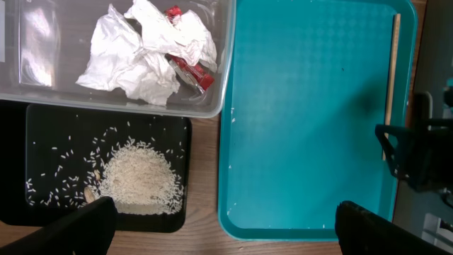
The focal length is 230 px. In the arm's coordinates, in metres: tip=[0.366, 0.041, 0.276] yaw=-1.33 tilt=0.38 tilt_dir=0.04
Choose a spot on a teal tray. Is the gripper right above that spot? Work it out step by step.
Teal tray: at (301, 163)
Spot straight below the gripper: (213, 133)
Gap right in the picture ≈ 0.149 m
Gap up in the picture ≈ -0.051 m
Picture right, in the arm's axes = (cos(yaw), sin(yaw)) = (cos(-1.33), sin(-1.33)) = (0.238, -0.971)
Picture up, in the arm's axes = (-sin(yaw), cos(yaw)) = (0.971, 0.238)
Move = gap right × picture right + gap up × picture up = 0.149 × (0.238, -0.971) + (-0.051) × (0.971, 0.238) = (-0.014, -0.157) m
Target = tip + move = (0.366, 0.041) + (-0.014, -0.157) = (0.352, -0.116) m
Length of the move = √((-0.014)² + (-0.157)²) = 0.158 m
Lined up (within 0.02 m)? 0.158 ≥ 0.02, so no
